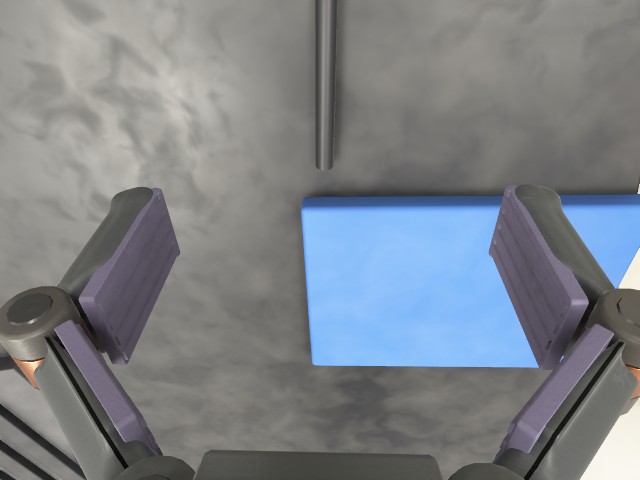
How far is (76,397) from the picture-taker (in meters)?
0.083

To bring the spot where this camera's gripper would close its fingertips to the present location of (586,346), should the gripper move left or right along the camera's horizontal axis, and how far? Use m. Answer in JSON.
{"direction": "right", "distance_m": 0.045}

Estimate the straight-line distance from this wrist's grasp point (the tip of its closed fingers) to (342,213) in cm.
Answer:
17.5

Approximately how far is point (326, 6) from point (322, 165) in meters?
0.094

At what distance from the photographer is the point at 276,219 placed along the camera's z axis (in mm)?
339

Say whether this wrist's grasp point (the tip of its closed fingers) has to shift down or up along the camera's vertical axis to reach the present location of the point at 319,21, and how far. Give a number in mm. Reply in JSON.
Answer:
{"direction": "up", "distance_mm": 109}

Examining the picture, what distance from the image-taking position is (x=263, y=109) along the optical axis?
0.284m

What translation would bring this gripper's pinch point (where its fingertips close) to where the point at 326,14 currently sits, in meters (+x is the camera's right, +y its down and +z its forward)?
(0.000, -0.111, 0.101)

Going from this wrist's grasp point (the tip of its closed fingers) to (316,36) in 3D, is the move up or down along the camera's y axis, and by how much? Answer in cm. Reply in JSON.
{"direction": "up", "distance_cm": 10.5}

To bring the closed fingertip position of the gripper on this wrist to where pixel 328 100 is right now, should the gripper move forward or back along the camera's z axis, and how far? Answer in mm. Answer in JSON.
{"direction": "forward", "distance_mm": 131}

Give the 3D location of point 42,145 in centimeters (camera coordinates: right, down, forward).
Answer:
(-18.6, -6.4, 30.6)

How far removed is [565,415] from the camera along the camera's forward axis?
73 millimetres

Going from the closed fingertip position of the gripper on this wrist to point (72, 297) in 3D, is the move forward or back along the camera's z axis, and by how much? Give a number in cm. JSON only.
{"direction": "back", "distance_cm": 3.5}

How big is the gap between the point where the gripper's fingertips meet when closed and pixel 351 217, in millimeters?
178

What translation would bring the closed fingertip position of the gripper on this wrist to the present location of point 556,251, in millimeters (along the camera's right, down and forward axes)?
(50, 9, -33)

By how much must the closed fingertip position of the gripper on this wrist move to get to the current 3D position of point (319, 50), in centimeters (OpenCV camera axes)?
(-0.4, -9.8, 11.4)

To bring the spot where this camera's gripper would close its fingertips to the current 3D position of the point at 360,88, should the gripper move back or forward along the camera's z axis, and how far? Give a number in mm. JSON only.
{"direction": "forward", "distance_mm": 138}

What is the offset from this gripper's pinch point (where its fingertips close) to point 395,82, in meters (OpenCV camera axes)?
(0.042, -0.087, 0.135)
